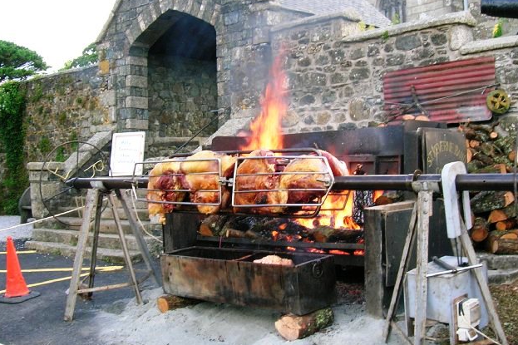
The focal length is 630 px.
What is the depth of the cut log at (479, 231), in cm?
754.9
